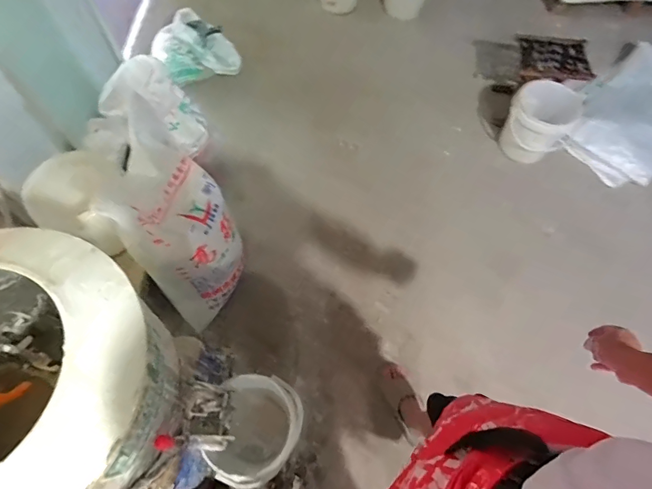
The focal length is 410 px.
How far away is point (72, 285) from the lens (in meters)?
0.593

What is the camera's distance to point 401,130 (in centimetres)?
178.8

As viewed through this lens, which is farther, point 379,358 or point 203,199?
point 379,358

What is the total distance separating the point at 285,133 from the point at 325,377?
1113 millimetres

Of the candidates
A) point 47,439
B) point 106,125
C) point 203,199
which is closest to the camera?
point 47,439

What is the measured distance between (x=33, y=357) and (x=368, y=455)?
0.952 m

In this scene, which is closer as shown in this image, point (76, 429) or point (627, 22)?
point (76, 429)

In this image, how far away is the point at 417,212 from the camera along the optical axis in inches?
76.55

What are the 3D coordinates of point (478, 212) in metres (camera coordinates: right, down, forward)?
(0.697, -0.148, 1.854)

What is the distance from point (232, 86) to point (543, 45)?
1.306 meters

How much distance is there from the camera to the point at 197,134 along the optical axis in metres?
1.579

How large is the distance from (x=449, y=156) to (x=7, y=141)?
5.432 ft

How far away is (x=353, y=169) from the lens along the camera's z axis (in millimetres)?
1901

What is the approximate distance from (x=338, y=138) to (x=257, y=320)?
3.046 ft

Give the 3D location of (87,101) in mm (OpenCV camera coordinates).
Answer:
(-1039, -622, 1773)

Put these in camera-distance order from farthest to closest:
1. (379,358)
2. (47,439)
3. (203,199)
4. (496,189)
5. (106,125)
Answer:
(496,189), (106,125), (379,358), (203,199), (47,439)

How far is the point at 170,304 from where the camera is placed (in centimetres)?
137.4

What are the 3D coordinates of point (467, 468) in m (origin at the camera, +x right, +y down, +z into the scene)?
(0.167, 0.265, 0.481)

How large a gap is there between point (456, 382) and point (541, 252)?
30.02 inches

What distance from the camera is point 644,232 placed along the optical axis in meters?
1.611

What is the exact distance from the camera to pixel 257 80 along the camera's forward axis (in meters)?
1.940

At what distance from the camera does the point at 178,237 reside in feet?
3.380

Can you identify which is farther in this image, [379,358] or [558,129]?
[558,129]
